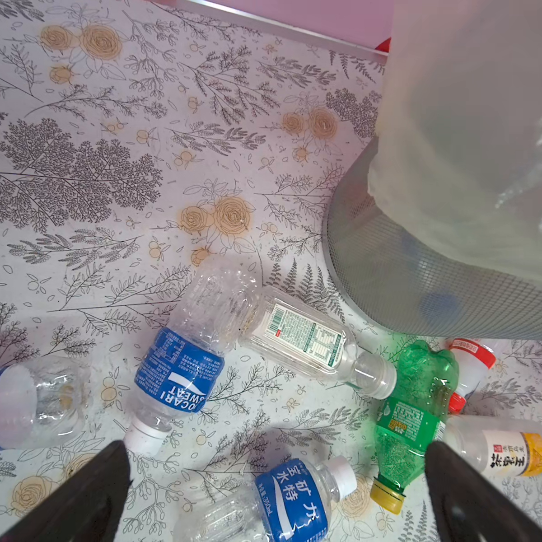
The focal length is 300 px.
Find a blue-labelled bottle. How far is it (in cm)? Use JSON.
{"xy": [182, 366], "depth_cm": 23.9}
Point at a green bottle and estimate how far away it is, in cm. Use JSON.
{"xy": [411, 418], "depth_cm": 30.2}
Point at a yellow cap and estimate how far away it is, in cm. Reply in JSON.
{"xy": [387, 497], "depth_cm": 29.6}
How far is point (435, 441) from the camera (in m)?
0.092
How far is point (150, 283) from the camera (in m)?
0.302
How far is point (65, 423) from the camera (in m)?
0.263
